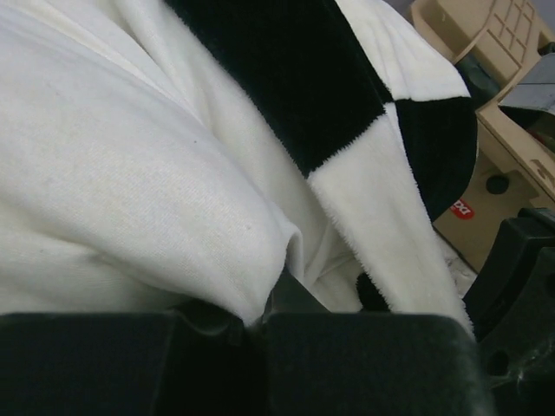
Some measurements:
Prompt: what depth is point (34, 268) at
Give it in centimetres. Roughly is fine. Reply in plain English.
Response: Point (34, 268) has a depth from the camera of 7 centimetres.

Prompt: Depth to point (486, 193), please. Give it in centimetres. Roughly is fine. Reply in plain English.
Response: From where the picture was taken, point (486, 193) is about 43 centimetres away.

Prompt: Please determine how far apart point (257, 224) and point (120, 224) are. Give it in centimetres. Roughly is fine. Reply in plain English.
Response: The real-world distance between point (257, 224) and point (120, 224) is approximately 3 centimetres.

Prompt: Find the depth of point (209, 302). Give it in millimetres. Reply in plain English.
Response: Point (209, 302) lies at roughly 81 millimetres from the camera.

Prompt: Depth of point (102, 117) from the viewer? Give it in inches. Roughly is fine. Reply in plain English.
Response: The camera sees point (102, 117) at a depth of 3 inches.

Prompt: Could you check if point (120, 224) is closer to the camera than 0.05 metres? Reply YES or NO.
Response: NO

